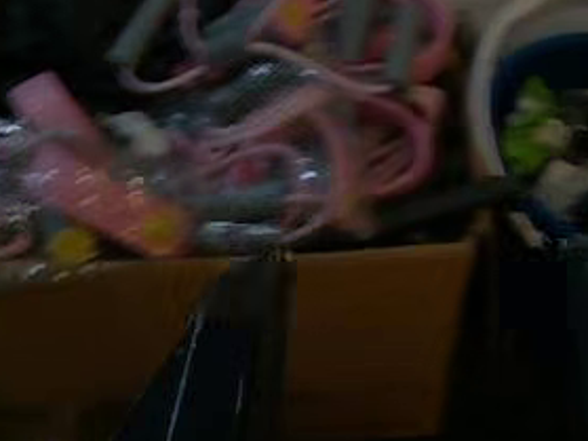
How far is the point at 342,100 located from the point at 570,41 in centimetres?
28.2

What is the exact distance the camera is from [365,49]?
833 millimetres

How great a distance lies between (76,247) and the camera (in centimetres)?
68.8

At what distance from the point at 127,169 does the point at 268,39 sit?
0.178 metres

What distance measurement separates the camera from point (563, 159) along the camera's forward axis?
33.61 inches

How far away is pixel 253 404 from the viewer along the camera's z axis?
78 mm

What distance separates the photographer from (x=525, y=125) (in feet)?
2.758

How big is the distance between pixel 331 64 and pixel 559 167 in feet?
0.822

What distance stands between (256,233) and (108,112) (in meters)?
0.218

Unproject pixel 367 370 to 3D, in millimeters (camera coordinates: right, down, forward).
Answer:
(72, 141, 836)

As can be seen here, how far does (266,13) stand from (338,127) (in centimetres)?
12.2

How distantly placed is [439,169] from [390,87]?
0.091 meters

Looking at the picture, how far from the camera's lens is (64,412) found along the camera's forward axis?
866 millimetres

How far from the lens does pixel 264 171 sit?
30.20 inches

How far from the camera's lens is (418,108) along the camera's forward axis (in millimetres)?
811

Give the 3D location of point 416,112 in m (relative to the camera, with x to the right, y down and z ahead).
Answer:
(0.117, -0.102, 0.811)

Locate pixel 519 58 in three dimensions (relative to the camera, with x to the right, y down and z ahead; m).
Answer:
(0.236, -0.170, 0.880)

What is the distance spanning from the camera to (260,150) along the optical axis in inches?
30.63
